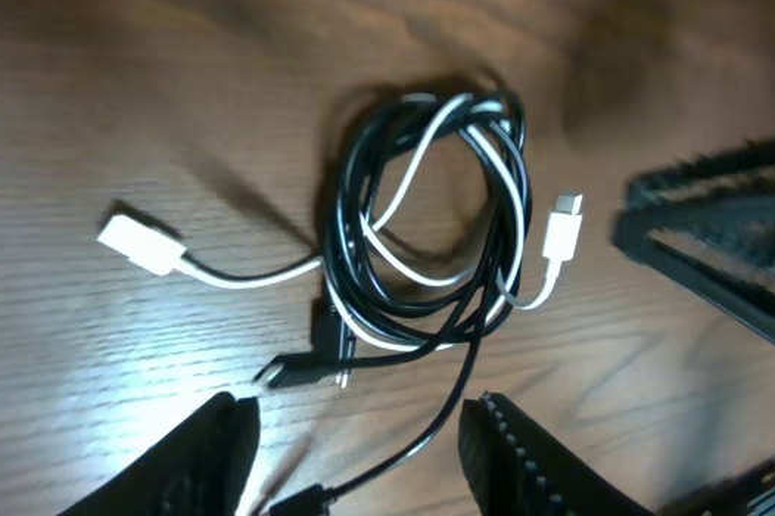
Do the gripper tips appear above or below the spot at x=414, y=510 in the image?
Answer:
Above
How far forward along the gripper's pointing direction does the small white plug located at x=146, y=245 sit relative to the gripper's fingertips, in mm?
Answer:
Around 88 millimetres
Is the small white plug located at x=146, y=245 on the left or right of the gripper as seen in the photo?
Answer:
Left
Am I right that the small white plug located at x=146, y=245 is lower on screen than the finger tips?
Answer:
No
